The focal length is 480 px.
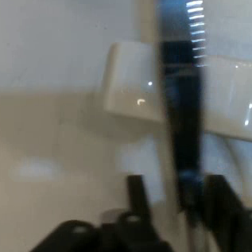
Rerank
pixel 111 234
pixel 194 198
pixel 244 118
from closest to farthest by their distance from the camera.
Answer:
pixel 111 234 < pixel 194 198 < pixel 244 118

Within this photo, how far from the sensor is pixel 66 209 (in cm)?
21.9

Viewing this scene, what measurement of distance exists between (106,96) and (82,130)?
0.072 feet

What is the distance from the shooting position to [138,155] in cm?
21.7

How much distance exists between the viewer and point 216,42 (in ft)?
0.70

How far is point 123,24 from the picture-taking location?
0.709 feet

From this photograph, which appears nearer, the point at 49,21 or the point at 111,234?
the point at 111,234

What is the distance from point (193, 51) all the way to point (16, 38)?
9.8cm

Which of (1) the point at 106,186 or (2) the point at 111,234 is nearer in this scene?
(2) the point at 111,234

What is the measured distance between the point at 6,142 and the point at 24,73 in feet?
0.11

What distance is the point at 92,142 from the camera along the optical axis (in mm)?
218

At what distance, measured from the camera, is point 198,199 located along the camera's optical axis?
177 mm

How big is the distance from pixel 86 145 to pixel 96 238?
91mm

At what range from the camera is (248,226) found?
133 millimetres

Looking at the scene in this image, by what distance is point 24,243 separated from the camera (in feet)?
0.72

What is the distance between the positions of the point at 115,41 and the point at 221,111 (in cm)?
5.6

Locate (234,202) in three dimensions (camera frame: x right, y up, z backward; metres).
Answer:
(0.033, -0.024, -0.153)

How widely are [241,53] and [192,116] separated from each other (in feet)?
0.21

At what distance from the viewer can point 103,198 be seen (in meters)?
0.22

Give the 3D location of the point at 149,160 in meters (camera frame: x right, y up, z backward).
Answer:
(0.010, -0.016, -0.217)

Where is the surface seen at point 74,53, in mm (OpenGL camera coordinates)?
(-23, 33, -217)

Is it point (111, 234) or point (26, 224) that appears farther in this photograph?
point (26, 224)

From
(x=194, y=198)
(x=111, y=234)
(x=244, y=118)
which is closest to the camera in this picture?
(x=111, y=234)
